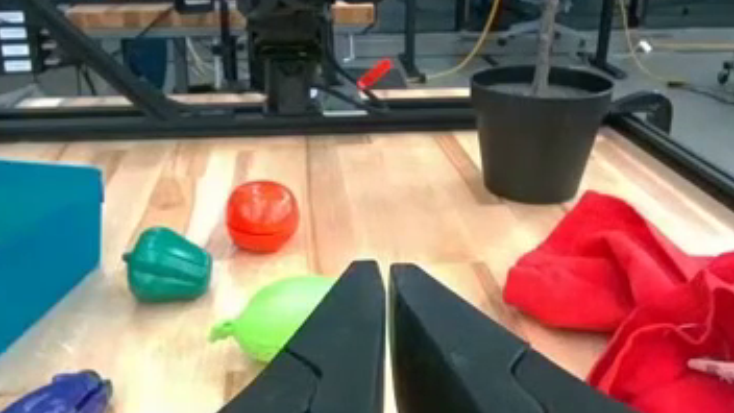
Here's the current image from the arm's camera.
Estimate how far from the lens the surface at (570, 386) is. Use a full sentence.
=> The surface at (570, 386) has a depth from the camera of 68 mm.
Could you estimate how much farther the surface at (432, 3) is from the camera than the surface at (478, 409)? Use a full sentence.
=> The distance from the camera to the surface at (432, 3) exceeds that to the surface at (478, 409) by 4864 mm.
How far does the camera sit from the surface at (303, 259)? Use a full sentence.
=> Along the camera's viewing axis, the surface at (303, 259) is 492 mm out.
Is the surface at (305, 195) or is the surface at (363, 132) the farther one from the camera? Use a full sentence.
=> Between the surface at (305, 195) and the surface at (363, 132), the greater distance from the camera belongs to the surface at (363, 132).
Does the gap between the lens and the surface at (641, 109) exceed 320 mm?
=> Yes.
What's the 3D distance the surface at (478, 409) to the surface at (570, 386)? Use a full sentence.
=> Measured in 3D, the distance from the surface at (478, 409) to the surface at (570, 386) is 10 mm.
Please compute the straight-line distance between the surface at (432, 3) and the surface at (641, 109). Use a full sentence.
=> The segment joining the surface at (432, 3) and the surface at (641, 109) has a length of 4375 mm.
